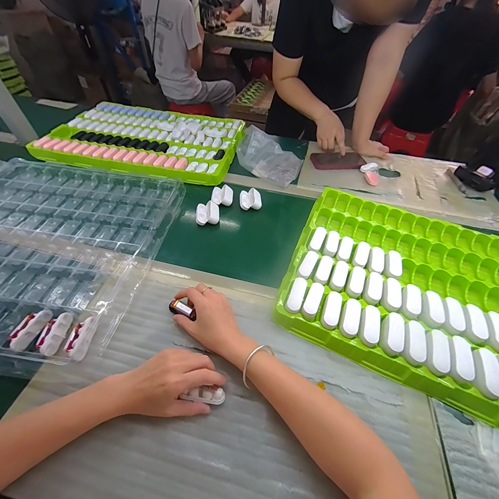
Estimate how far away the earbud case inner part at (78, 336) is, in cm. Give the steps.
Edge pixels: (92, 316), (73, 360)
Real span ≈ 7.3 cm
Span in the image = sqrt((92 - 73)^2 + (360 - 316)^2) = 48 px
Focal length ≈ 230 px
Depth = focal length * real span / span in the image = 230 * 7.3 / 48 = 35.0 cm
